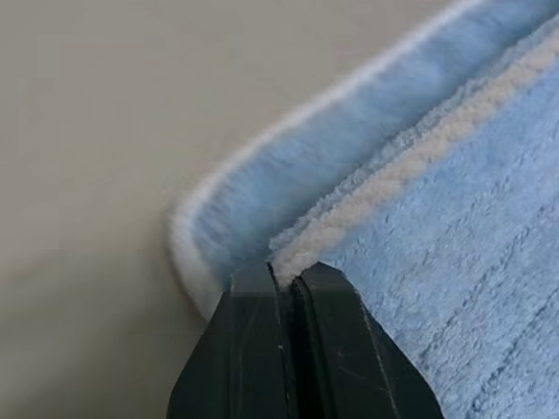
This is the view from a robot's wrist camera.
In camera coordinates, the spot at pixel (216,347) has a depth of 6.8 cm.
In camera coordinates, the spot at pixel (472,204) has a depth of 11.9 cm.
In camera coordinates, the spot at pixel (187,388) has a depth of 6.3 cm.
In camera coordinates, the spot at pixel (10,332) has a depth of 11.7 cm.
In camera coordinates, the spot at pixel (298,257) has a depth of 10.5 cm.
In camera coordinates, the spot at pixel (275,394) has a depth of 6.1 cm.
